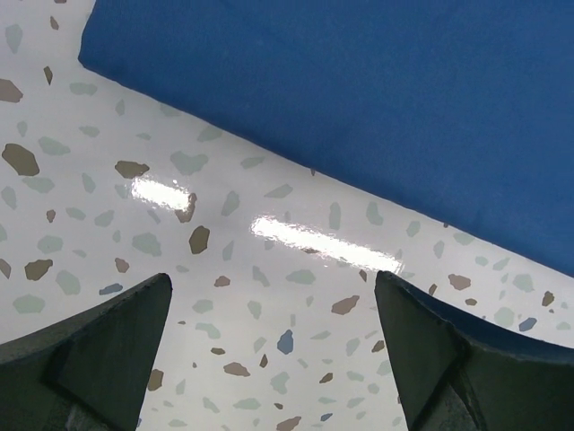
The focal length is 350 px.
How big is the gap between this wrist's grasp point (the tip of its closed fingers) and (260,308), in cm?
11.2

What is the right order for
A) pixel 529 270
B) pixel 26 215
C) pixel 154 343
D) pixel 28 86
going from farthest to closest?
pixel 529 270, pixel 26 215, pixel 28 86, pixel 154 343

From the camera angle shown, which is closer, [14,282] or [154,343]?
[154,343]

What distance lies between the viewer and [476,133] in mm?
222

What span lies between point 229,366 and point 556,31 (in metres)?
0.311

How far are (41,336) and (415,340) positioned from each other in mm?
100

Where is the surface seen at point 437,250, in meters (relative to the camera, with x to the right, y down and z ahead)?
(0.105, 0.024, 0.253)

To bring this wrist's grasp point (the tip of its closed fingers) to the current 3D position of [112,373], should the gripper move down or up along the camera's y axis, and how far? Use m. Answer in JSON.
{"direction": "down", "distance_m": 0.019}

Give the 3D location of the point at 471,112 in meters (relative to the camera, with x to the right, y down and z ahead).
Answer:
(0.112, -0.066, 0.218)

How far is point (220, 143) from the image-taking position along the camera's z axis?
213mm

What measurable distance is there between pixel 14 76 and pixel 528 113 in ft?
1.003

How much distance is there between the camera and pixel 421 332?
9.9 centimetres

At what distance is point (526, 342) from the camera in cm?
7.5

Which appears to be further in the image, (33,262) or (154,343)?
(33,262)

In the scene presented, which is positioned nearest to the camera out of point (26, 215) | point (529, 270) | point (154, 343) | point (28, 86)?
point (154, 343)

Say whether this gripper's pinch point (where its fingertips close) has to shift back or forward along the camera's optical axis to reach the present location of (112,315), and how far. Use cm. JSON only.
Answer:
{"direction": "back", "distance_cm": 5.0}

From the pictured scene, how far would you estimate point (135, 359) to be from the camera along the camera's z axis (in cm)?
11.2

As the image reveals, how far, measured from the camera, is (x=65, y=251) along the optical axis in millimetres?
222

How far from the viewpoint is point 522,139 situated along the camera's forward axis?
0.745 feet

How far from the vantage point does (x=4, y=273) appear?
0.729 feet

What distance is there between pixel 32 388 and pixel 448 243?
0.248m

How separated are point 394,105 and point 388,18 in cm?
4.8

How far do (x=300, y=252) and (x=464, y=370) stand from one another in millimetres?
169

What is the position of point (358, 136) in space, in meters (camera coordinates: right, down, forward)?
(0.040, -0.050, 0.214)

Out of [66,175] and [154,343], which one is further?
[66,175]

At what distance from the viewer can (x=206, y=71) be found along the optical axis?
19.5cm

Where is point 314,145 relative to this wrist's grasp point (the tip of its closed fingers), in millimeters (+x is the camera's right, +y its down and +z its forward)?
(21, -69, 65)
